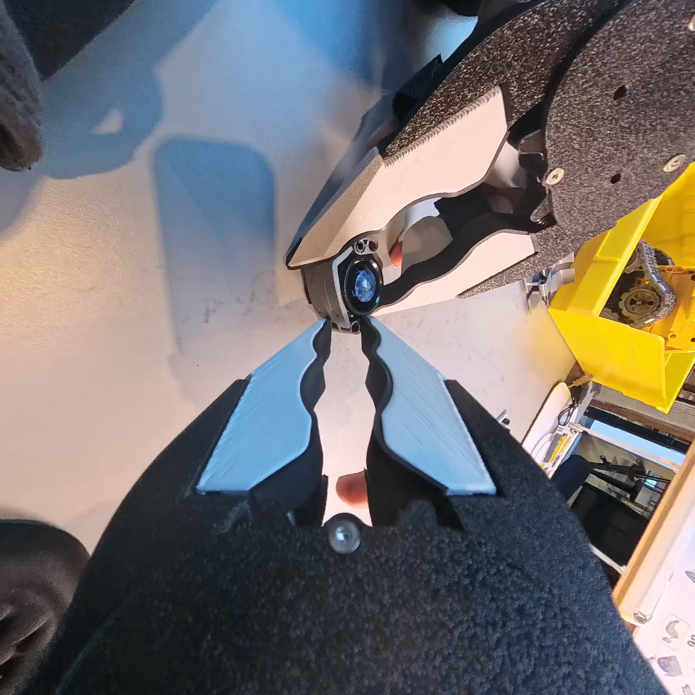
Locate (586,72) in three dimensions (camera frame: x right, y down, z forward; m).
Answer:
(0.071, -0.081, 0.086)

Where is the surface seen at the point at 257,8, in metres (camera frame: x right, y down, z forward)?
(-0.037, -0.138, 0.119)

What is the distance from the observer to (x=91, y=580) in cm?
4.9

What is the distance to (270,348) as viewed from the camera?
0.542ft

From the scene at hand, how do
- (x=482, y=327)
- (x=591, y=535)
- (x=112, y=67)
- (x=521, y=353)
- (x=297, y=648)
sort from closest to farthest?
(x=297, y=648), (x=112, y=67), (x=482, y=327), (x=521, y=353), (x=591, y=535)

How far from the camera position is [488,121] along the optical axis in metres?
0.098

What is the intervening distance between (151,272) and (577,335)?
0.437 m

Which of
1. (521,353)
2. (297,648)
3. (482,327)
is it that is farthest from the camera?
(521,353)

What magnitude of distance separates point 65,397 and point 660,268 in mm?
540

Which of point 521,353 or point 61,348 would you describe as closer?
point 61,348

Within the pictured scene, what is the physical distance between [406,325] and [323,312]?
8.8 cm

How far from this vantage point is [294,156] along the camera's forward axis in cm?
14.3

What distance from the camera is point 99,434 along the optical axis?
131 millimetres

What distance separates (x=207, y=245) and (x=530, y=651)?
0.513 feet

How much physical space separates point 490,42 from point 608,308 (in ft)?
1.341

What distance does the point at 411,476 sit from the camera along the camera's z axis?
0.066m

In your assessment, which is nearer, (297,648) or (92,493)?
(297,648)

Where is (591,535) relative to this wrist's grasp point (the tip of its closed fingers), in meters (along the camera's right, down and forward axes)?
(1.441, 1.124, 1.568)

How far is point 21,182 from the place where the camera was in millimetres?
98

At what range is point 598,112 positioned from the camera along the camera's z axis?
0.309 ft

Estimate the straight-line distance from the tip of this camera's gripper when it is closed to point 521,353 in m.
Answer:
0.279

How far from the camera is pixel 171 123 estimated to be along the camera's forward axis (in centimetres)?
11.5

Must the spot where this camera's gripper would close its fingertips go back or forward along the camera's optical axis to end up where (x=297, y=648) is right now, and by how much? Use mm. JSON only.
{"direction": "back", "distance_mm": 113}

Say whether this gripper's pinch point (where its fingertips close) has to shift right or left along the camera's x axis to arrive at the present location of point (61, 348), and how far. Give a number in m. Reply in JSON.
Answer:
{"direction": "left", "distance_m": 0.113}

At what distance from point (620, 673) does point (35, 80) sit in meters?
0.158

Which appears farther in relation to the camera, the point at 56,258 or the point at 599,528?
the point at 599,528

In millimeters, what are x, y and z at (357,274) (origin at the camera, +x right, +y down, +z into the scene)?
(5, -35, 141)
